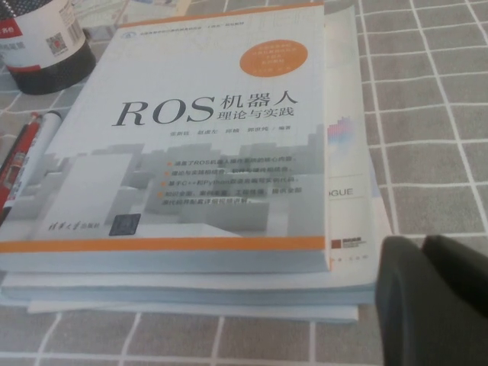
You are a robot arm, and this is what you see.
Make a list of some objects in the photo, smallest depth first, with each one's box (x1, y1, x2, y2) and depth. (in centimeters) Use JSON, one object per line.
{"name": "white ROS book", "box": [3, 8, 390, 305], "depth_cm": 24.7}
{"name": "white ROS book", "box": [0, 4, 330, 273], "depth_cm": 28.9}
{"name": "black cylindrical container", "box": [0, 0, 95, 95], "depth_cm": 42.2}

